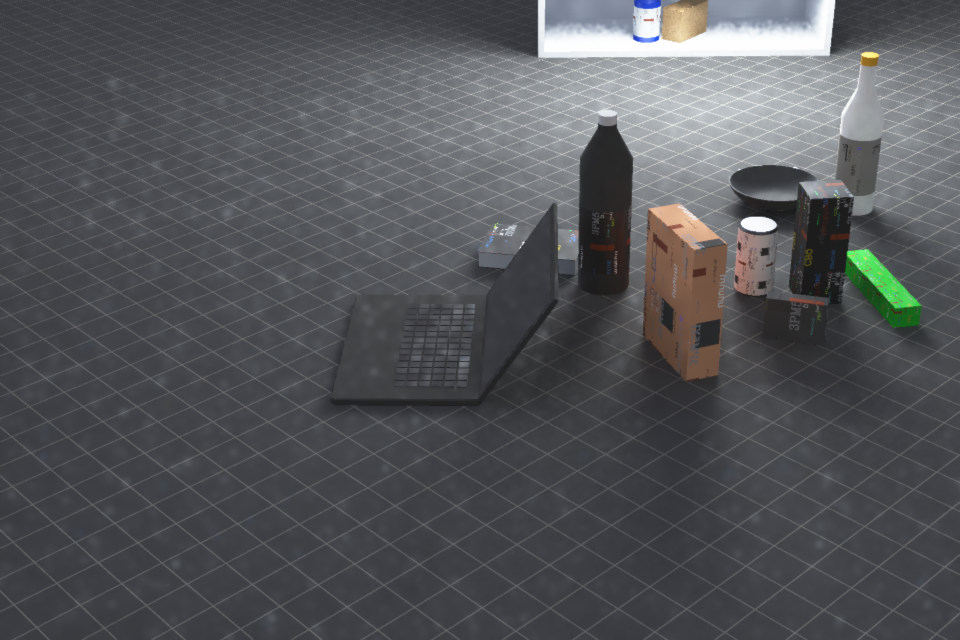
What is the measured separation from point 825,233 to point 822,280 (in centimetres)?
8.6

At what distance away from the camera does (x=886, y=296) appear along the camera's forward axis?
2300 millimetres

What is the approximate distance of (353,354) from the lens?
221.9cm

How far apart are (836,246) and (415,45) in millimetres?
1612

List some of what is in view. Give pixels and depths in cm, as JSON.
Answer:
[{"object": "bottle", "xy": [861, 138], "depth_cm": 258.7}]

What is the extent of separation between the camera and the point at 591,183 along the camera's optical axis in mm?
2310

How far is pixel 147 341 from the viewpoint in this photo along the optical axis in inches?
90.24

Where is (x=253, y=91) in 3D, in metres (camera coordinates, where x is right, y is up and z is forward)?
(-0.534, 0.539, 3.329)

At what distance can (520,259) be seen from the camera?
229.8cm

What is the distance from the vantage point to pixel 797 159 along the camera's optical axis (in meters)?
2.905

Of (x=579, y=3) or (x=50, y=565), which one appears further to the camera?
(x=579, y=3)

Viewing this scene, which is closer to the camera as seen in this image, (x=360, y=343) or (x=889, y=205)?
(x=360, y=343)

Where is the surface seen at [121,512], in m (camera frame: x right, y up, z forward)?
(-0.479, -0.257, 1.887)

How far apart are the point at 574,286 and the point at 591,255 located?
0.082m

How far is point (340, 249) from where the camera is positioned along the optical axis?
257.6 centimetres

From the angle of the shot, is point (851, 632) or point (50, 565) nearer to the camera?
point (851, 632)

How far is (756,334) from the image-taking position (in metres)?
2.274

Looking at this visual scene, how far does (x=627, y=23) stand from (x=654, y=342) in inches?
65.44
